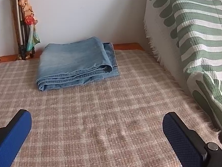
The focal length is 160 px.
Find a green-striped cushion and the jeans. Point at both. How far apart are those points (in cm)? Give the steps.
Green-striped cushion: at (205, 40), depth ≈ 45.7 cm
Jeans: at (75, 63), depth ≈ 51.8 cm
Offset in the image plane ≈ 45.6 cm
Depth offset = 51.8 − 45.7 = 6.1 cm
Total distance = √(offset in the image plane² + depth offset²) = √(45.6² + 6.1²) = 46.0 cm
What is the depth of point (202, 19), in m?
0.469
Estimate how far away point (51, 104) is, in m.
0.408
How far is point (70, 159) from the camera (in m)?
0.271
